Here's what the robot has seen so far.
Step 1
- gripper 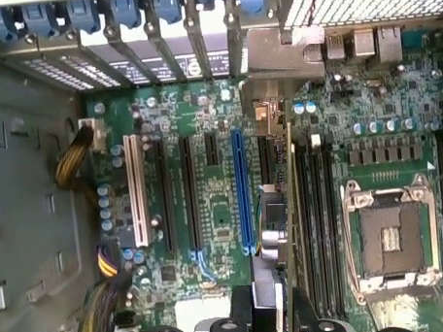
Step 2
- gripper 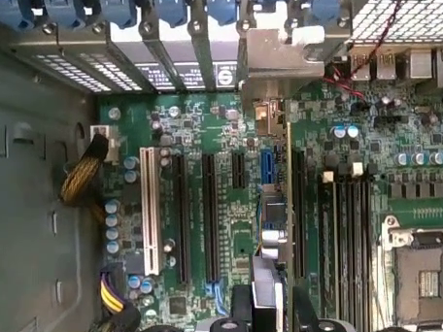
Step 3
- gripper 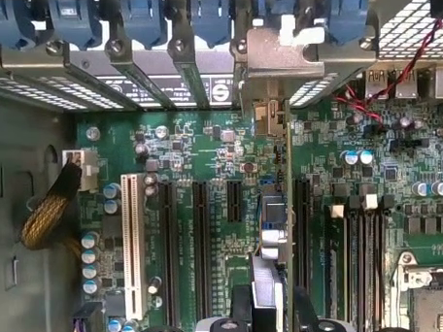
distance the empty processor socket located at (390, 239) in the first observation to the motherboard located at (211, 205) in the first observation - 14.7 cm
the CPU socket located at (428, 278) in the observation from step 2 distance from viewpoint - 26.6 cm
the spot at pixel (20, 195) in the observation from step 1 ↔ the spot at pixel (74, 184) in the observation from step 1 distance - 5.8 cm
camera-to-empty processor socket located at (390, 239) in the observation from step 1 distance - 30.1 cm
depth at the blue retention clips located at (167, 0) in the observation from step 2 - 14.8 cm
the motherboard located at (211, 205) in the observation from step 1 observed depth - 30.7 cm
